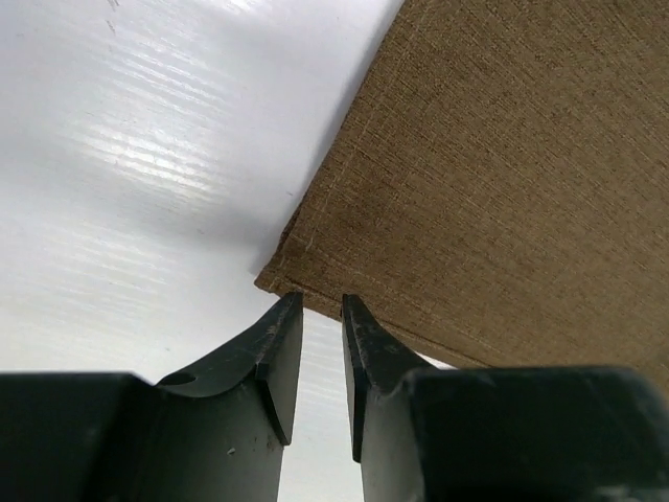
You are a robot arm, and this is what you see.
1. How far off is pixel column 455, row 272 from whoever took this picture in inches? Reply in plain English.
Somewhere near 6.9 in.
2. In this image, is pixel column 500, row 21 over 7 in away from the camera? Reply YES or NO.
NO
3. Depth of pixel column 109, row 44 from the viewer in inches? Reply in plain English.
It's about 4.9 in away.
